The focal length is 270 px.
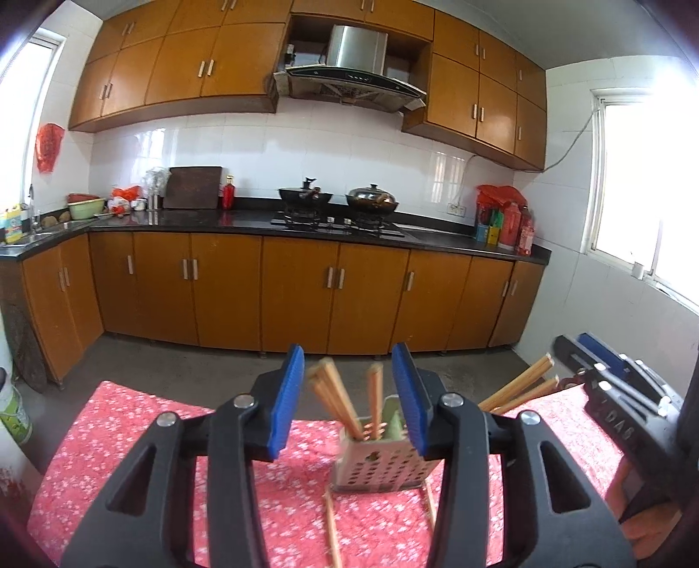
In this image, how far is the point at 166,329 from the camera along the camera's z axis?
1.268 m

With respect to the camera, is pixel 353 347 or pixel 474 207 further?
pixel 474 207

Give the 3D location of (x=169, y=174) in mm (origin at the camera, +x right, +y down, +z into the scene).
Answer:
(-1190, -738, 1381)

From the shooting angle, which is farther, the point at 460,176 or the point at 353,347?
the point at 460,176

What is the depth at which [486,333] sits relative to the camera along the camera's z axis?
1.675 metres

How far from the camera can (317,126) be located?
60.00 inches

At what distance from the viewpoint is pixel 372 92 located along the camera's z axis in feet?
4.065

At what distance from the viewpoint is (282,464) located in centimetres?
30.2

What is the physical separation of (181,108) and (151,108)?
0.201 meters

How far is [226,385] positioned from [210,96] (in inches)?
60.29

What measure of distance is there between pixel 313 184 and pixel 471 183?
1214 millimetres

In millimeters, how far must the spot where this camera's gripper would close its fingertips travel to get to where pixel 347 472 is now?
217

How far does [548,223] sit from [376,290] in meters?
1.424

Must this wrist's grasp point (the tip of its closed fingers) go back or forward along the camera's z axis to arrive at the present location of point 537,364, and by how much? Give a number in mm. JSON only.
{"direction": "forward", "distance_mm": 49}

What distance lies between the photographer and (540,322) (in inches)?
62.95

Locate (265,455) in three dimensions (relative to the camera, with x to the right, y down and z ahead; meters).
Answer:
(-0.025, 0.052, 0.067)

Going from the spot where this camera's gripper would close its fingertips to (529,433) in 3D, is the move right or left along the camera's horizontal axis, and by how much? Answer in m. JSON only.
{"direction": "right", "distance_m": 0.059}

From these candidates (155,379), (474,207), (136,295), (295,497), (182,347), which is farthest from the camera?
(474,207)

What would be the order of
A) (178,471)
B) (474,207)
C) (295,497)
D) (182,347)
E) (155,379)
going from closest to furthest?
1. (178,471)
2. (295,497)
3. (155,379)
4. (182,347)
5. (474,207)

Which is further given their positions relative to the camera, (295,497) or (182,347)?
(182,347)

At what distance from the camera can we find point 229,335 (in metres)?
1.349

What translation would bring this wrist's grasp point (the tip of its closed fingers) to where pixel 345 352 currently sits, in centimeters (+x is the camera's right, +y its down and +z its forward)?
(-1.5, 35.7, 139.7)

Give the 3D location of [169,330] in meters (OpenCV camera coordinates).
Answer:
(-1.025, 0.262, 1.274)

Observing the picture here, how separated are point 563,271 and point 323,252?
1.608 metres

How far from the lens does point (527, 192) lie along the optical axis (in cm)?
173.3

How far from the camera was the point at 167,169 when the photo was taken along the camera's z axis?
137.4 cm

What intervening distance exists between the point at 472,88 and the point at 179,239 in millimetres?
1925
